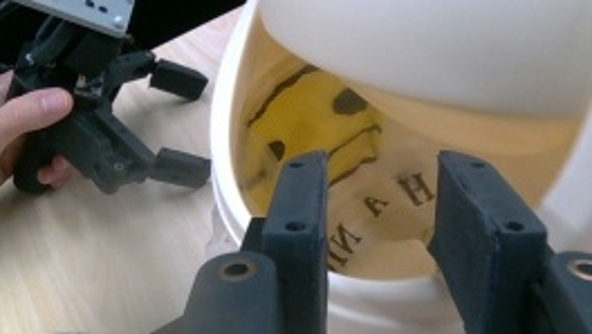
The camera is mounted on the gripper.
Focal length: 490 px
### In the actual world, the spot at <34, 182> is how far from the spot at <158, 245>?
4.3 in

### Depth reading at the spot at <70, 108>?
11.6 in

### Tell me the distance from the camera to the spot at <34, 182>.
14.1 in

